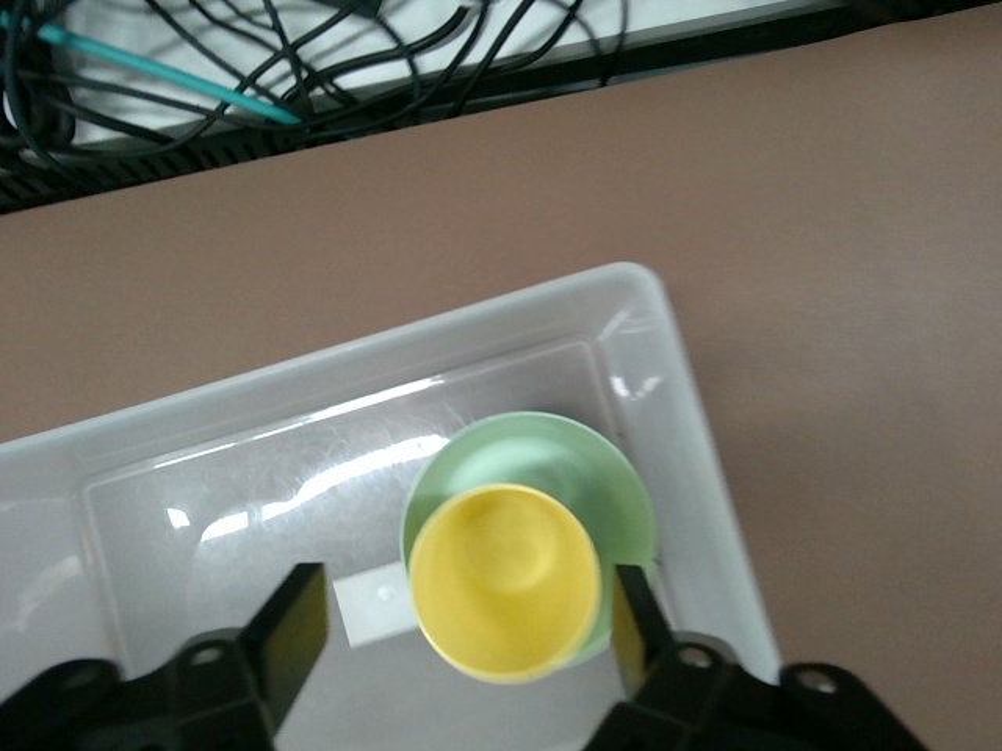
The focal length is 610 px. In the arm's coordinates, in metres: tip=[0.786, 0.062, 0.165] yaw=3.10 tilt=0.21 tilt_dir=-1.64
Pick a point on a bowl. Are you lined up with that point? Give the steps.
Bowl: pixel (533, 454)
Spot straight below the gripper: (484, 541)
Offset right in the image ≈ 0.025 m
Offset up in the image ≈ 0.042 m
Image right, in the arm's axes = (cos(yaw), sin(yaw)) = (cos(3.10), sin(3.10)) = (-0.999, 0.042)
Image up, in the arm's axes = (-sin(yaw), cos(yaw)) = (-0.042, -0.999)
Move = offset right × image right + offset up × image up = 0.025 × (-0.999, 0.042) + 0.042 × (-0.042, -0.999) = (-0.027, -0.041) m
New position = tip + move = (0.786, 0.062) + (-0.027, -0.041) = (0.759, 0.021) m
Distance to move = √((-0.027)² + (-0.041)²) = 0.049 m
Lined up (within 0.02 m)? 0.049 ≥ 0.02, so no
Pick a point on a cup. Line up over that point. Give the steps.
Cup: pixel (504, 584)
Spot straight below the gripper: (484, 541)
Offset right in the image ≈ 0.010 m
Offset up in the image ≈ -0.021 m
Image right, in the arm's axes = (cos(yaw), sin(yaw)) = (cos(3.10), sin(3.10)) = (-0.999, 0.042)
Image up, in the arm's axes = (-sin(yaw), cos(yaw)) = (-0.042, -0.999)
Move = offset right × image right + offset up × image up = 0.010 × (-0.999, 0.042) + (-0.021) × (-0.042, -0.999) = (-0.009, 0.021) m
New position = tip + move = (0.786, 0.062) + (-0.009, 0.021) = (0.777, 0.083) m
Distance to move = √((-0.009)² + 0.021²) = 0.023 m
Lined up to begin with (within 0.02 m)? 0.023 ≥ 0.02, so no
